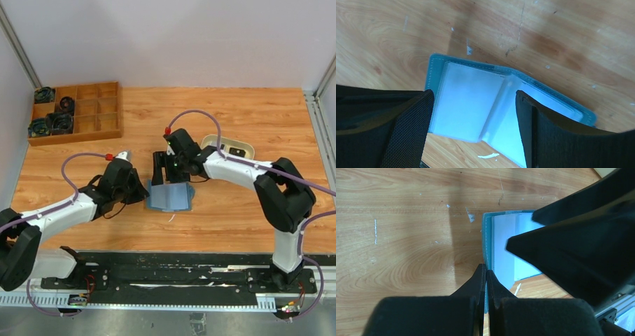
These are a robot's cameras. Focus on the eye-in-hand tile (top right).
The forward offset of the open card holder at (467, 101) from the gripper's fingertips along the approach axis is 12 millimeters.
